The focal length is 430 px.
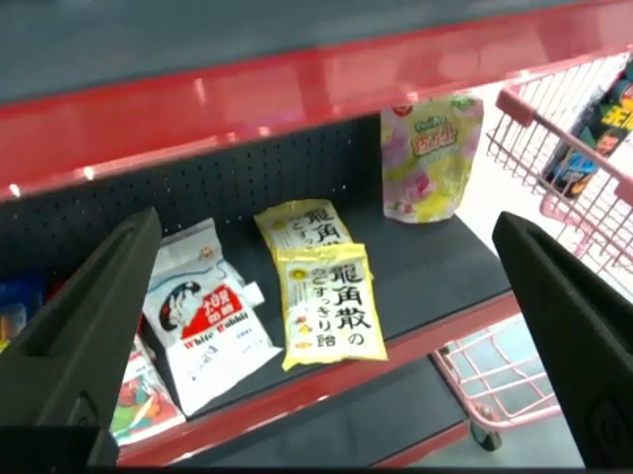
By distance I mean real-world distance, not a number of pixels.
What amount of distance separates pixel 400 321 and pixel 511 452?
610 mm

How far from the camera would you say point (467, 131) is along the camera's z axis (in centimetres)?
68.1

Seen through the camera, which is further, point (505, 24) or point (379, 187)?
point (379, 187)

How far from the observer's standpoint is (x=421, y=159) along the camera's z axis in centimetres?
67.6

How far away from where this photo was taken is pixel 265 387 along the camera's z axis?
20.57 inches

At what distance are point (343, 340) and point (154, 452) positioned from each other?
0.255 meters

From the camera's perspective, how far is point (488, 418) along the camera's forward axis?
908 millimetres

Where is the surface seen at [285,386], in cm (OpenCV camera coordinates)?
(-3.9, 18.5, 52.8)

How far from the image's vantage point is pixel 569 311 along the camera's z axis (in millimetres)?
95

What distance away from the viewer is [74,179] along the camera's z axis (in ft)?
0.688

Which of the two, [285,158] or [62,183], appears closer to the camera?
[62,183]

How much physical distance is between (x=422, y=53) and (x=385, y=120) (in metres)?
0.390

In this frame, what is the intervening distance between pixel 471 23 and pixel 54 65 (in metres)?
0.238

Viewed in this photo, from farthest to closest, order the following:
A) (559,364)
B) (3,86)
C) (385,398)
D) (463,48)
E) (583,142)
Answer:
(385,398)
(583,142)
(463,48)
(3,86)
(559,364)

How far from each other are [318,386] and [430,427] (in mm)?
450

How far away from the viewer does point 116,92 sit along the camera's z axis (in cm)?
20.7

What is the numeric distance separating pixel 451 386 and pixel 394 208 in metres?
0.448

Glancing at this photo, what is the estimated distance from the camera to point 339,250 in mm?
650

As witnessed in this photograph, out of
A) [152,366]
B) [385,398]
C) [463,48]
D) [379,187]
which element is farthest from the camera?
[385,398]

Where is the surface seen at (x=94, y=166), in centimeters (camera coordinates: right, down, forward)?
(-11.2, -3.5, 21.2)

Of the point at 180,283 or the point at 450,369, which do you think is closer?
the point at 180,283

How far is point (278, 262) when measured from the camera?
2.077 ft

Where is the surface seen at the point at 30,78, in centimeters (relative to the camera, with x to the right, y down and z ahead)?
(-13.7, -7.6, 20.1)
